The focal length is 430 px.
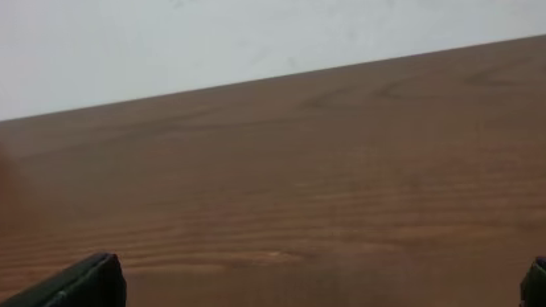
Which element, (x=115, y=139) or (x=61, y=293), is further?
(x=115, y=139)

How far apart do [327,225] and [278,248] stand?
0.143ft

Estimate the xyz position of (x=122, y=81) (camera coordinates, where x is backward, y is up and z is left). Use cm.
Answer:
(-66.3, 10.9, 22.3)

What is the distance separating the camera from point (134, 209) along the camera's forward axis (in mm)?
439

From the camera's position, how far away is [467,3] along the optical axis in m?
0.535

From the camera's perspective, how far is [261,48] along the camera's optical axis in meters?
0.607

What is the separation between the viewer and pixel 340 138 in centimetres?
45.8

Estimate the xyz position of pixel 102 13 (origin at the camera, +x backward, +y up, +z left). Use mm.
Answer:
(-605, 192, 233)

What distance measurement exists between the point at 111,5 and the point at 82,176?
240 millimetres

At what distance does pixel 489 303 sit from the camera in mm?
260

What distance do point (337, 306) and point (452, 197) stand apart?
135mm

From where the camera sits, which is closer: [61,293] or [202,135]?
[61,293]

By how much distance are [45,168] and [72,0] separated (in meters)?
0.229

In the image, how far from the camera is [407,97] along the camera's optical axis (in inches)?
19.44

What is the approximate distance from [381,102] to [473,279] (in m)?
0.265

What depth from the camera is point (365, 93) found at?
52.8cm

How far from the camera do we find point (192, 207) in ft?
1.378

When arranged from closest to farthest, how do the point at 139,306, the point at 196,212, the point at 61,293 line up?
the point at 61,293 → the point at 139,306 → the point at 196,212

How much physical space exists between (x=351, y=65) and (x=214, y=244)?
0.349m

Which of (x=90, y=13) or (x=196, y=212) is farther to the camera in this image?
(x=90, y=13)

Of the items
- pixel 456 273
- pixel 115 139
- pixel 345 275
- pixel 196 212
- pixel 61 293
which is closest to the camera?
pixel 61 293

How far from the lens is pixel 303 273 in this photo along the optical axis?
0.320 meters

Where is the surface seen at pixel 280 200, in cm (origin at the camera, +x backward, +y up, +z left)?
(-39.5, -4.2, -0.8)
